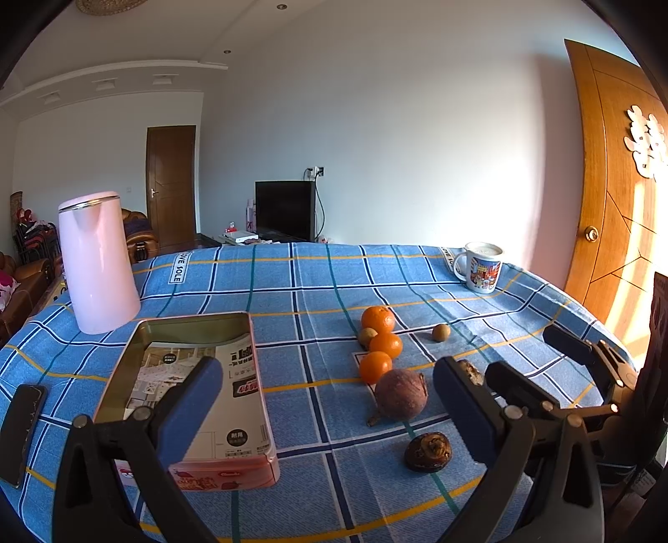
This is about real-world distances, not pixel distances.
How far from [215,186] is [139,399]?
3705 millimetres

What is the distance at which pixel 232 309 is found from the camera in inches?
15.44

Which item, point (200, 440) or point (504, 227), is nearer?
point (200, 440)

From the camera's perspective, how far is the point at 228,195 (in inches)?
117.30

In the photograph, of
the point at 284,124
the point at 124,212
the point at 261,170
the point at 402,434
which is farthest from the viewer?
the point at 124,212

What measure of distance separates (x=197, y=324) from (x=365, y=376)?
0.680ft

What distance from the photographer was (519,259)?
97.2 centimetres

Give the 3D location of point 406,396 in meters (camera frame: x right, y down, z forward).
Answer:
(0.066, 0.091, 0.190)

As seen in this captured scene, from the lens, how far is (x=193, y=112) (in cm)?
318.0

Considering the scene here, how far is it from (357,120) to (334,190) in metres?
0.532

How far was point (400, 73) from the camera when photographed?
1.077 m

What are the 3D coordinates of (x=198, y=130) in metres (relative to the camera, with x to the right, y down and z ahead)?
(-2.222, -2.672, 3.404)

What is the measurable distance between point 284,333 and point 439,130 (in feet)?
4.336

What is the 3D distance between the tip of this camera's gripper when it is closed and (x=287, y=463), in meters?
0.116

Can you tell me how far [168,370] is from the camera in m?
0.245

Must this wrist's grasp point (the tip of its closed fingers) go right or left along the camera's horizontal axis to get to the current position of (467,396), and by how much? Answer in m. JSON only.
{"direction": "right", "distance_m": 0.050}

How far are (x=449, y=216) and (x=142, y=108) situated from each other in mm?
4527

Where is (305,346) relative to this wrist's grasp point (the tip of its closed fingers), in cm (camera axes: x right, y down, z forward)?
(-2.7, 4.1, 18.6)

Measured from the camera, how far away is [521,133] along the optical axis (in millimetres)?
762

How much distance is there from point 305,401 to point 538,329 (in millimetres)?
428

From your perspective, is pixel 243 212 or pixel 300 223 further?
pixel 243 212

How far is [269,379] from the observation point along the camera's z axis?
258 mm

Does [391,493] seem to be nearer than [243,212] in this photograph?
Yes

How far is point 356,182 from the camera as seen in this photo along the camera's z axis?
156.6cm

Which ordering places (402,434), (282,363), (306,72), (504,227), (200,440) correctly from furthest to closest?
1. (306,72)
2. (504,227)
3. (282,363)
4. (402,434)
5. (200,440)

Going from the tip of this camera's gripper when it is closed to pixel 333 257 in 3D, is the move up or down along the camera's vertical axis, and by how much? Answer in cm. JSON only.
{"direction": "up", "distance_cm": 9.3}

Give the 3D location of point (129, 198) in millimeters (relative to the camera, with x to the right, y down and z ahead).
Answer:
(-3090, -1369, 2932)
